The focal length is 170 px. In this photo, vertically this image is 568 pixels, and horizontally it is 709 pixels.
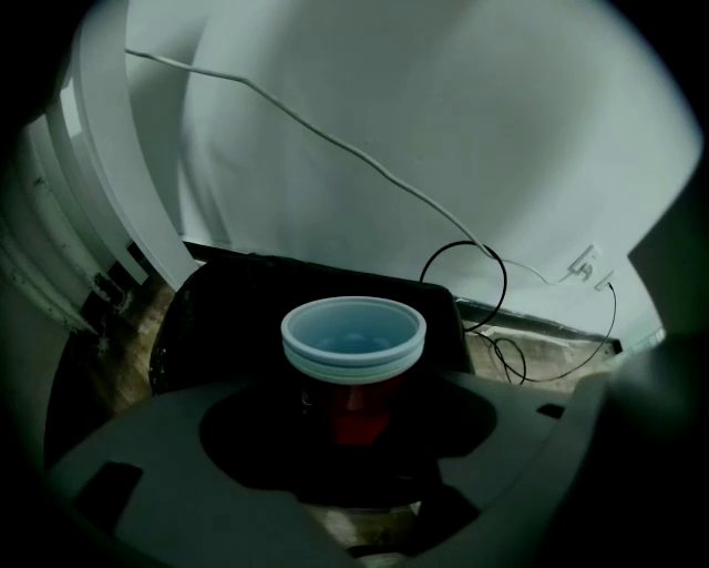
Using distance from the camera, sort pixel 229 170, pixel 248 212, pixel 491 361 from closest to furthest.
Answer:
pixel 229 170 < pixel 248 212 < pixel 491 361

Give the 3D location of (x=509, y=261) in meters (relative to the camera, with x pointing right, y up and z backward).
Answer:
(0.344, 0.053, -0.297)

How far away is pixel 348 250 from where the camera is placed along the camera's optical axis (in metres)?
0.353

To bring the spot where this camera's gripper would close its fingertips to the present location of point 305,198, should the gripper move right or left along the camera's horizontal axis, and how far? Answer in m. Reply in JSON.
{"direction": "left", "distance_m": 0.096}

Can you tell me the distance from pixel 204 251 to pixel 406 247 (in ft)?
1.942

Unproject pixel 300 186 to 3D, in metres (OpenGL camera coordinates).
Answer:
(-0.092, 0.167, -0.255)

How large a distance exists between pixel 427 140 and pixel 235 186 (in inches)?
13.40

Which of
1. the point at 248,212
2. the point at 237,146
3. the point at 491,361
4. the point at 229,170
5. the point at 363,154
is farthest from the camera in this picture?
the point at 491,361

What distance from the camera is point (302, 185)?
0.253m

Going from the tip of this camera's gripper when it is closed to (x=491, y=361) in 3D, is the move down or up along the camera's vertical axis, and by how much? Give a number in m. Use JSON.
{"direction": "down", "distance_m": 0.208}

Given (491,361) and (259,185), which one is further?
(491,361)

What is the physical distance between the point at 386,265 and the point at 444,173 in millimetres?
216

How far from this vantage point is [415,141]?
178 millimetres

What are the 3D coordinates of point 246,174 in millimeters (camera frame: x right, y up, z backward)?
(-196, 199, -240)

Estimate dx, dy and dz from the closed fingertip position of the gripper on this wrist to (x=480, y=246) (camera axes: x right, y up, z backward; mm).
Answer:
(183, 112, -110)

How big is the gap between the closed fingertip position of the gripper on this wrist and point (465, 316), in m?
0.513

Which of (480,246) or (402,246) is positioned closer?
(480,246)

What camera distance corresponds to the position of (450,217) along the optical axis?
0.200 m

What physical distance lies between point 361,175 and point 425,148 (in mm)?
101

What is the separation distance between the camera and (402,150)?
0.625ft

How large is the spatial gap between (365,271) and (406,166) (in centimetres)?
23.9

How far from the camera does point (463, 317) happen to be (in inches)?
19.13

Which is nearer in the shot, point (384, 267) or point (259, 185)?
point (259, 185)

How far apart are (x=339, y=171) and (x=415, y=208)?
136 millimetres

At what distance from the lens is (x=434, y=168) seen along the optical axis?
7.89 inches

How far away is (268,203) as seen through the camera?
0.286 metres

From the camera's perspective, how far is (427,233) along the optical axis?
0.958 ft
